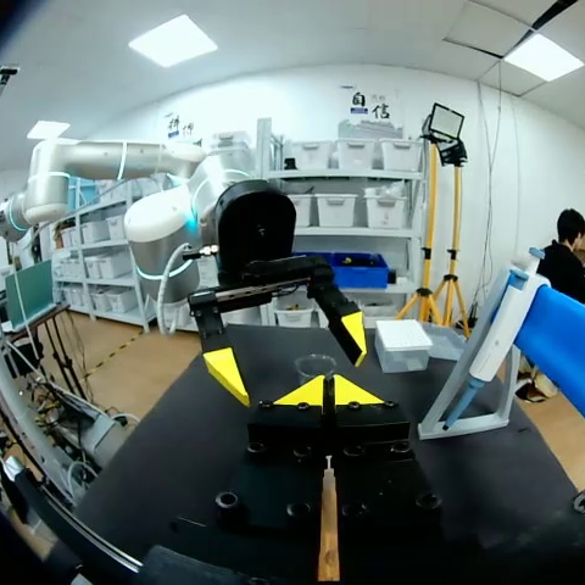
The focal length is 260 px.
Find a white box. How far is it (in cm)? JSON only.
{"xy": [338, 206], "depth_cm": 174.0}
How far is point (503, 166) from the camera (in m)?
1.985
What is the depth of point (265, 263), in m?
0.224
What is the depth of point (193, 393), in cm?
42.3
